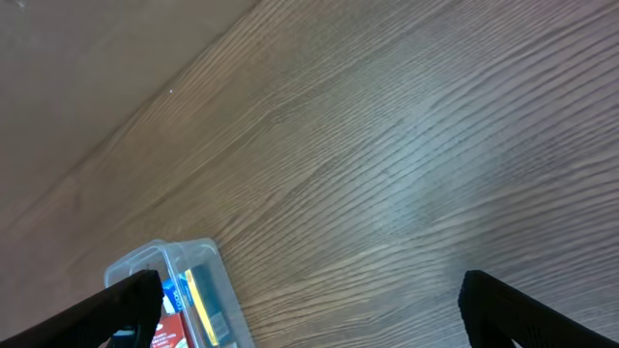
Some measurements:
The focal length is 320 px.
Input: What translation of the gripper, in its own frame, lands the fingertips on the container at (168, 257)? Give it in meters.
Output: 0.168 m left / 0.179 m down / 0.228 m forward
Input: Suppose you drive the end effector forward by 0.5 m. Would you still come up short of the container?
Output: No
